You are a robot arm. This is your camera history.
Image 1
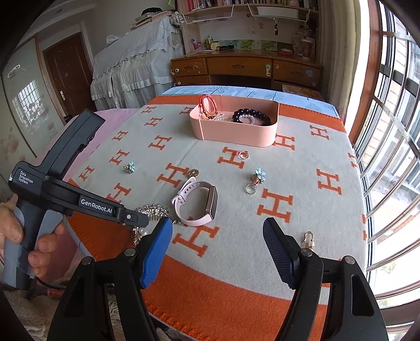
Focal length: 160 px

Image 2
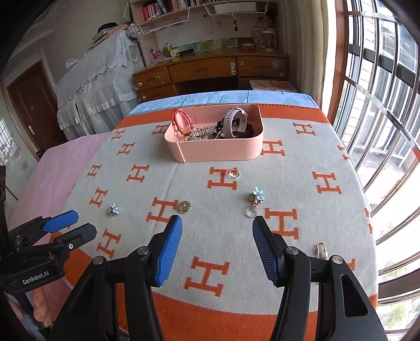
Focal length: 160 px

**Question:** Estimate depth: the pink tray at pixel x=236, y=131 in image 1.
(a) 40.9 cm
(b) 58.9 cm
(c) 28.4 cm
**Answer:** (c) 28.4 cm

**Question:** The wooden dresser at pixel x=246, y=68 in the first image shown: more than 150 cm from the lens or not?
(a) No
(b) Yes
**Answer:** (a) No

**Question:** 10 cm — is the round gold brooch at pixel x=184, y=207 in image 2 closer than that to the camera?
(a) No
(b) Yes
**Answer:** (a) No

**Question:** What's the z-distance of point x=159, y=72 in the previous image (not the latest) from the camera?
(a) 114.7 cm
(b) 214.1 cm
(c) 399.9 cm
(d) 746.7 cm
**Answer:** (a) 114.7 cm

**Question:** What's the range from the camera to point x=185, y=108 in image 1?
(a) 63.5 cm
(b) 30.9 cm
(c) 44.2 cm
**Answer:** (c) 44.2 cm

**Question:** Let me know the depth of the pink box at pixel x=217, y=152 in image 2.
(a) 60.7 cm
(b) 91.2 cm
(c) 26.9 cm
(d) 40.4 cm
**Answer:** (c) 26.9 cm

